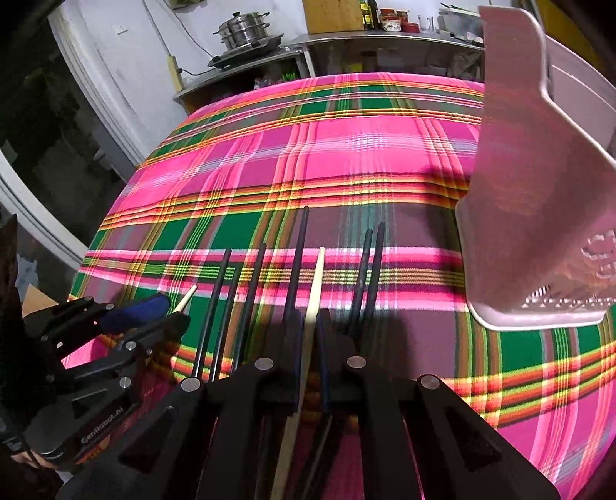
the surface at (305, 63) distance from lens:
79.3 centimeters
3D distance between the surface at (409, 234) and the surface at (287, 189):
10.4 centimeters
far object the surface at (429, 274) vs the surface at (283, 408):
The surface at (429, 274)
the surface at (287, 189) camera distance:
19.0 centimeters
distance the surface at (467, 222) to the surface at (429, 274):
4.7 centimeters
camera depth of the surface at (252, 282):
15.1 centimeters
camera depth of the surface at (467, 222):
12.8 centimeters
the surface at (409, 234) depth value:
14.0 centimeters
